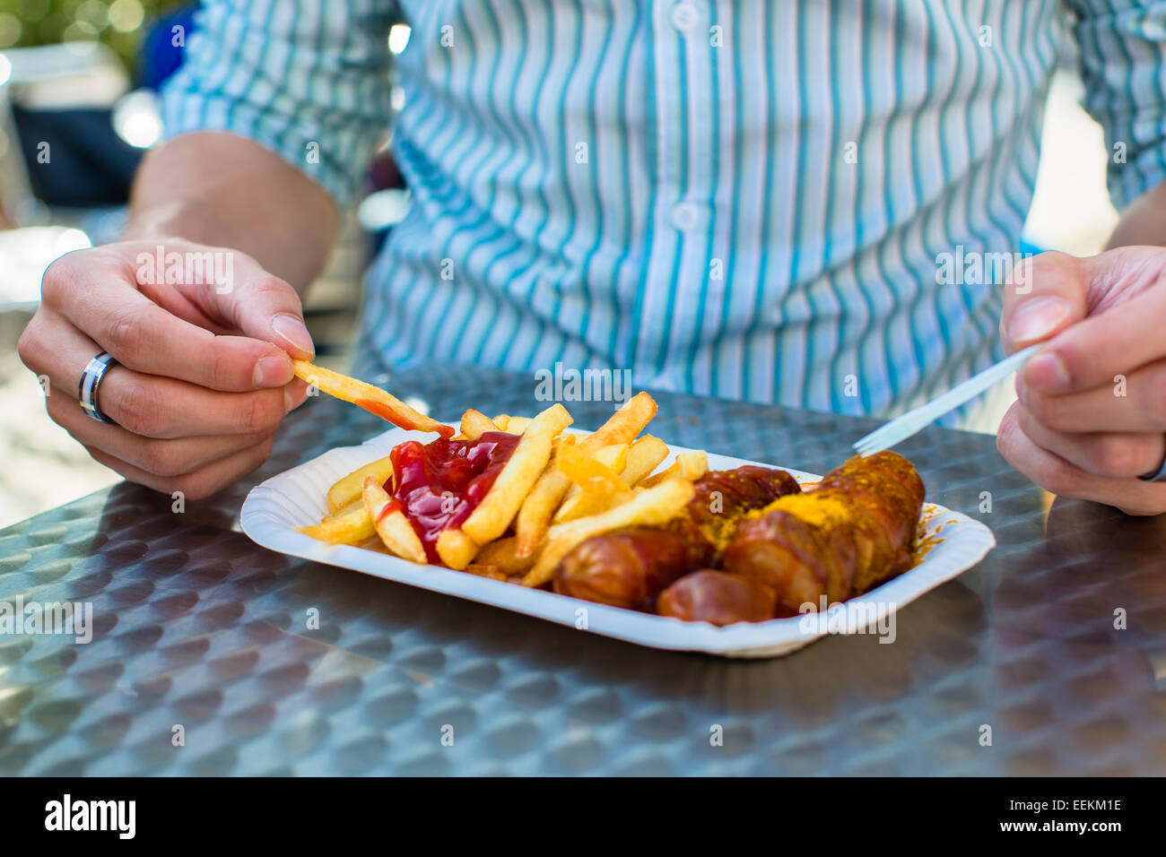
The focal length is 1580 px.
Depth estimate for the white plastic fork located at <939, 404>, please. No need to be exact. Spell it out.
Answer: eighteen inches
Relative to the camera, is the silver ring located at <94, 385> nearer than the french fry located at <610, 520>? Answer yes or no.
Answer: no
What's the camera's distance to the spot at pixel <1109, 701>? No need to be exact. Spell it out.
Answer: fifteen inches
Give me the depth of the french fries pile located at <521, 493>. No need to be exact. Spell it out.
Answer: seventeen inches
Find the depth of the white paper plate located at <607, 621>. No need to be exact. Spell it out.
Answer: fifteen inches
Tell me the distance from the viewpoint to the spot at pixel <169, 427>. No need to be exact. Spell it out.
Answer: twenty inches
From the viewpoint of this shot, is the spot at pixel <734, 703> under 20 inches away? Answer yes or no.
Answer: yes
